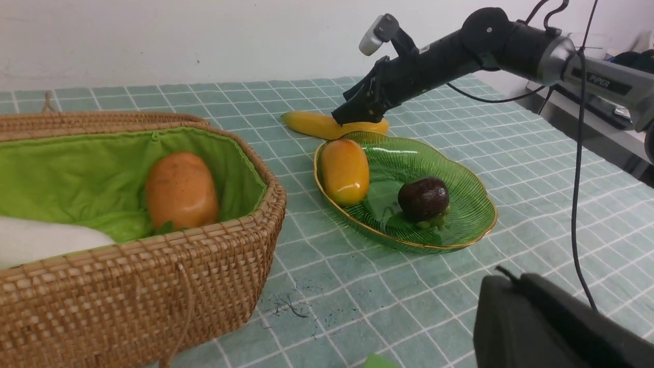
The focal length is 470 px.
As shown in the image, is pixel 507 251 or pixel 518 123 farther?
pixel 518 123

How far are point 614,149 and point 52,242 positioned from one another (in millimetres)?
1387

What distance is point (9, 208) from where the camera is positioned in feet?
1.257

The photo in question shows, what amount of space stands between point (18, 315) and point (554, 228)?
685 millimetres

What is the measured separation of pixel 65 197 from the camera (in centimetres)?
41.8

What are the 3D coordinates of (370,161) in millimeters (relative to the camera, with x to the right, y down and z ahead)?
(65, -33, 700)

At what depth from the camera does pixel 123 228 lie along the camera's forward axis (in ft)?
1.447

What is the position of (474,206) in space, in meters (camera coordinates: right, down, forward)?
(0.196, 0.030, 0.624)

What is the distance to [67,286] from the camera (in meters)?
0.285

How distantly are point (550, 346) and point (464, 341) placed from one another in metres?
0.439

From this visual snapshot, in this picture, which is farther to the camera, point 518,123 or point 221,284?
point 518,123

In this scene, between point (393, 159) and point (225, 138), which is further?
point (393, 159)

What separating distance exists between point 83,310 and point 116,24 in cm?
51.7

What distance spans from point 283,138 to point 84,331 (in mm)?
465

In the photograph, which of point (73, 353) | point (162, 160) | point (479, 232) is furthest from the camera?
point (479, 232)

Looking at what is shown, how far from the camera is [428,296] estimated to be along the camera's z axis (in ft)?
1.741

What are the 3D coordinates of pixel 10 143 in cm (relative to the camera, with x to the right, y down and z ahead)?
(-24.1, -3.1, 36.0)

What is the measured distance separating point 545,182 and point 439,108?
27.3 centimetres

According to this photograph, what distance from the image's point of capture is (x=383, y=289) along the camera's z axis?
0.522 m

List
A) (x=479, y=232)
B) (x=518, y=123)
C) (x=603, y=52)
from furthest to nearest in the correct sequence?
1. (x=603, y=52)
2. (x=518, y=123)
3. (x=479, y=232)

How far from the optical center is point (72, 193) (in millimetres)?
419

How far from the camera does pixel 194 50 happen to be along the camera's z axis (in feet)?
2.552

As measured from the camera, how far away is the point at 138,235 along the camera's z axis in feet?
1.439
